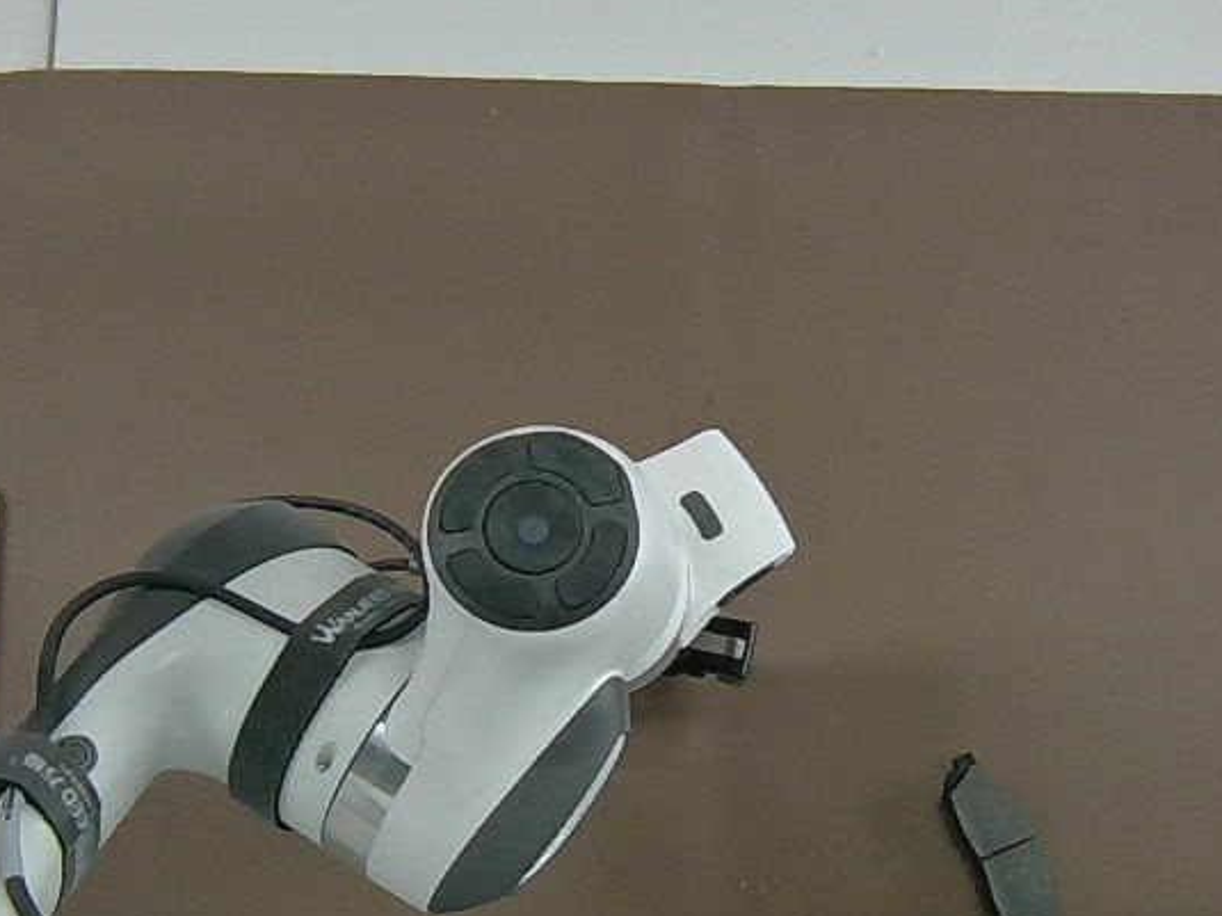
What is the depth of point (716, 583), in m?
0.659
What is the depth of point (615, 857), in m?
0.867
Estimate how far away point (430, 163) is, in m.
0.926
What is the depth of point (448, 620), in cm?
51.9
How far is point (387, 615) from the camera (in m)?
0.562
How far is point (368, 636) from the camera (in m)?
0.553
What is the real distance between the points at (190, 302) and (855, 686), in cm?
44.3
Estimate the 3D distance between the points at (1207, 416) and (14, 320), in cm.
68.8
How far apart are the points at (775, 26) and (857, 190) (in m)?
0.115
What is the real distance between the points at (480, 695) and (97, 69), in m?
0.615
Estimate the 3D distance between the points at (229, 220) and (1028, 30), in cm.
49.0
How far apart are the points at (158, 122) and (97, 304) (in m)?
0.119
